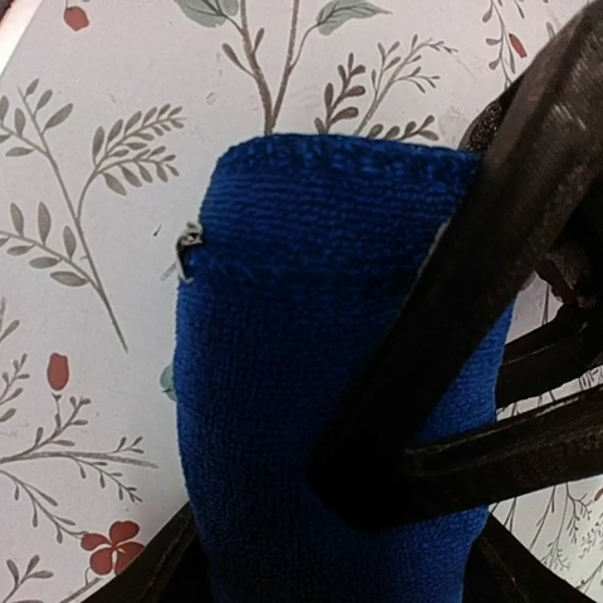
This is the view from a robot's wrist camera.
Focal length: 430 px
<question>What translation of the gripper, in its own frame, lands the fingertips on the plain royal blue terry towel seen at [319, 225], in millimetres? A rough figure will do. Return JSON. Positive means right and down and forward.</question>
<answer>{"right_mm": -2, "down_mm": -72, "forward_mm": -9}</answer>
